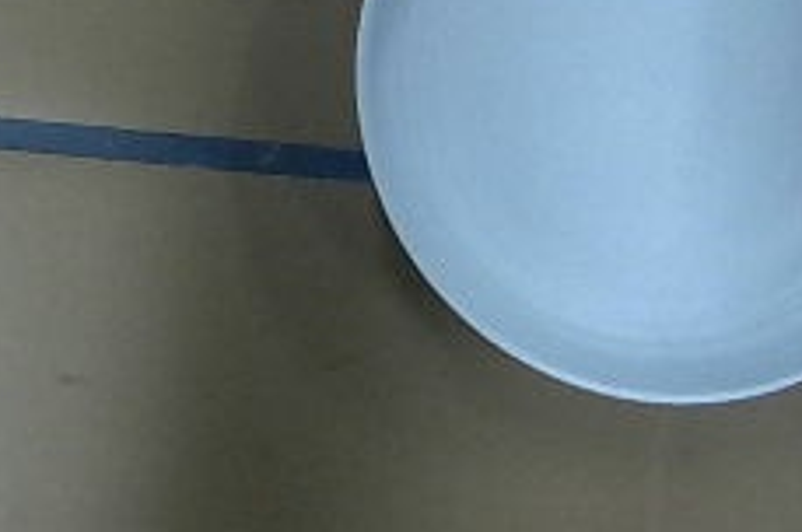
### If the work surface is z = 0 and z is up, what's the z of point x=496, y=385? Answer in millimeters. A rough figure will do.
~0 millimeters.

